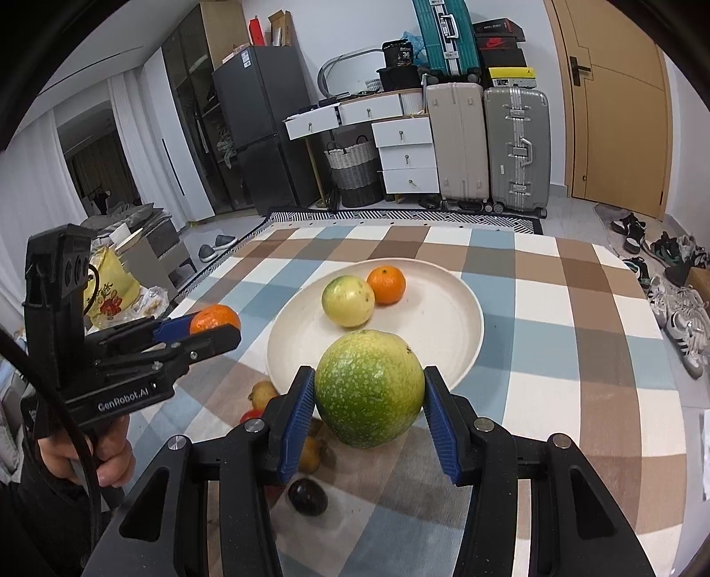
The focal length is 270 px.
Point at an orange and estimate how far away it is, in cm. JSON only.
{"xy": [388, 283], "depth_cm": 29.1}
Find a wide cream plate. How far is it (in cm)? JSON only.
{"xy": [437, 317], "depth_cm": 27.7}
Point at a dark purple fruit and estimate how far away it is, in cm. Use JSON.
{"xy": [306, 495], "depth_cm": 14.9}
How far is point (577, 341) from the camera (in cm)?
21.3
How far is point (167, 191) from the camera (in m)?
2.721
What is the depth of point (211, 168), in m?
2.402
